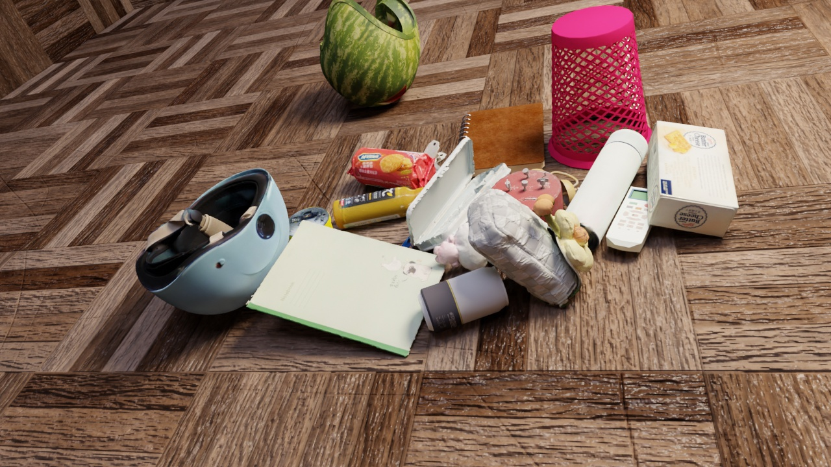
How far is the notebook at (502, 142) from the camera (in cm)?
116.1
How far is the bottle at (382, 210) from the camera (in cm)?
105.4
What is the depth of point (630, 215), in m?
0.87
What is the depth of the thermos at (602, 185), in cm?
91.7
